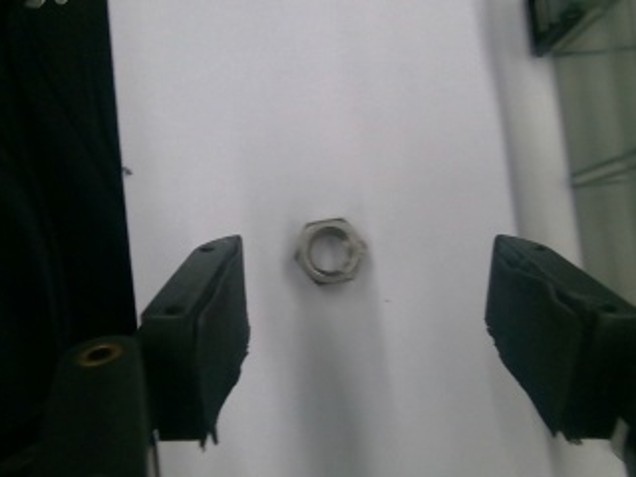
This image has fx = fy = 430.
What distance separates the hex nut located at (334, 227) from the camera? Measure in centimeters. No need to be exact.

around 14 cm

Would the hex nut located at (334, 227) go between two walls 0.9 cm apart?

no

